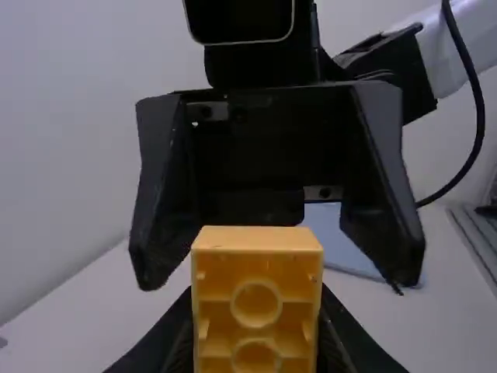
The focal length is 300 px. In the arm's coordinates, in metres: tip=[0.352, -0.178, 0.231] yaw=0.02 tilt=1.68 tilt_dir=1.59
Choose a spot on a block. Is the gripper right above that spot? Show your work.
Block: at (257, 299)
Spot straight below the gripper: (256, 299)
Error right in the image ~ 0.000 m
Error up in the image ~ -0.016 m
Image right, in the arm's axes = (cos(yaw), sin(yaw)) = (cos(0.02), sin(0.02)) = (1.000, 0.020)
Image up, in the arm's axes = (-sin(yaw), cos(yaw)) = (-0.020, 1.000)
Move = error right * image right + error up * image up = 0.000 * (1.000, 0.020) + (-0.016) * (-0.020, 1.000) = (0.000, -0.016) m
New position = tip + move = (0.352, -0.178) + (0.000, -0.016) = (0.352, -0.194) m
Distance to move = sqrt(0.000**2 + (-0.016)**2) = 0.016 m
Lined up (within 0.02 m)? 0.016 < 0.02, so yes
